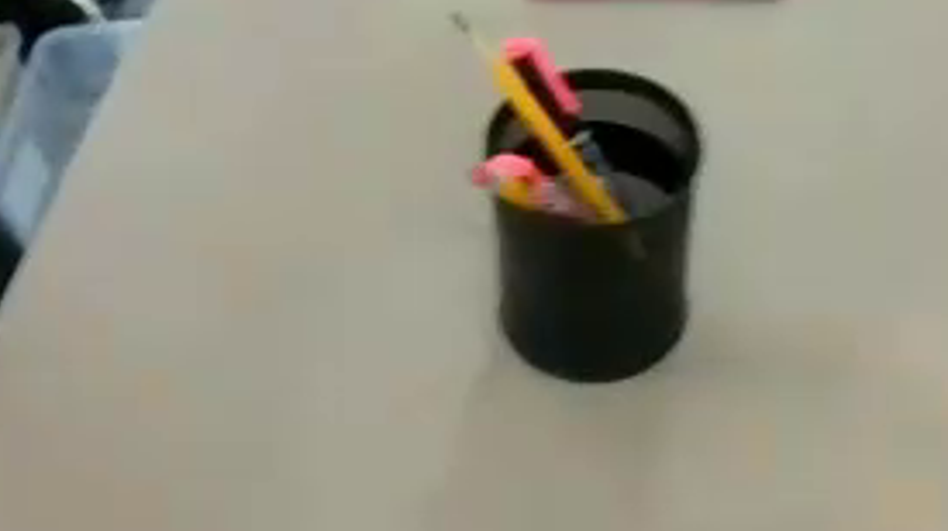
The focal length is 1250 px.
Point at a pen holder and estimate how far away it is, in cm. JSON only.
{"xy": [594, 301], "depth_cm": 47.5}
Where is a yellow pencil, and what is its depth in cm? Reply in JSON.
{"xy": [525, 108], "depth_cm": 46.8}
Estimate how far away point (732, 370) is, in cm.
51.6
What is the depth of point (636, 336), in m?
0.50
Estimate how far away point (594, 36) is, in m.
0.64
